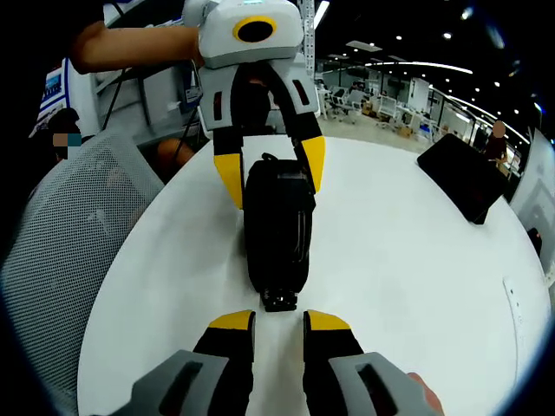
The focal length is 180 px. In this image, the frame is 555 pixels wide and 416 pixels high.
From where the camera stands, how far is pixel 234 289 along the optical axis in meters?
0.149

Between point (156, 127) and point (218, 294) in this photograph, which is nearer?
point (218, 294)

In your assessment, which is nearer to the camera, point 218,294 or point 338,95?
point 218,294

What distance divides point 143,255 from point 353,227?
25.0 cm

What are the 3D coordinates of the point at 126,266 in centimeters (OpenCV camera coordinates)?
(-18.2, 5.5, 15.4)

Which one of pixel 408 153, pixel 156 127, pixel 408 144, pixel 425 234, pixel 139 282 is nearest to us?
pixel 139 282

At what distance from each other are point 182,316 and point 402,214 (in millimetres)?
292

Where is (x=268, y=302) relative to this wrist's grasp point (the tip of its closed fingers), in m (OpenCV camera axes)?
(-0.013, 0.001, 0.004)

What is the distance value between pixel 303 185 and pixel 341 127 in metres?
3.251

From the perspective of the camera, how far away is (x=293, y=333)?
0.400ft

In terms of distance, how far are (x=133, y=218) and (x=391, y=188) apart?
0.434 metres

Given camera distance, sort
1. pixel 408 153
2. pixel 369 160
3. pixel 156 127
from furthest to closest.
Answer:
pixel 156 127 → pixel 408 153 → pixel 369 160

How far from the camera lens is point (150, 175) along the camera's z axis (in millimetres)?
269

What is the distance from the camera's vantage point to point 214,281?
6.06 inches

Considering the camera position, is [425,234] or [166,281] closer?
[166,281]

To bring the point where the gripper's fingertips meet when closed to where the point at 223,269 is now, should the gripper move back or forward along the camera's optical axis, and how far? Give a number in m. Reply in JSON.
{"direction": "forward", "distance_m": 0.038}

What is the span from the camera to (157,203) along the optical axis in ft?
0.788

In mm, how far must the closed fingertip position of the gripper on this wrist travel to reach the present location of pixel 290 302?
6

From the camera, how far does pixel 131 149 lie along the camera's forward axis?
231 mm

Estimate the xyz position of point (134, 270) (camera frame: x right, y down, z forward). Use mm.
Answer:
(-163, 57, 152)

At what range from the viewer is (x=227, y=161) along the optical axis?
0.137 metres

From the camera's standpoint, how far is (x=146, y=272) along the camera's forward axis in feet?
0.502

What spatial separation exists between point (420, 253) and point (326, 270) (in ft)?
0.413

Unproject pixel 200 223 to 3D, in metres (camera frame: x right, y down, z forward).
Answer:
(-0.097, 0.004, 0.208)

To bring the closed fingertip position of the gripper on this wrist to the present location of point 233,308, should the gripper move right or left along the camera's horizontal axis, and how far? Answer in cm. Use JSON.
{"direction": "left", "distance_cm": 4.3}

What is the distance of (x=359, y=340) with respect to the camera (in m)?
0.113

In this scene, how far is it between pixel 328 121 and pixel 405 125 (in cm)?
172.1
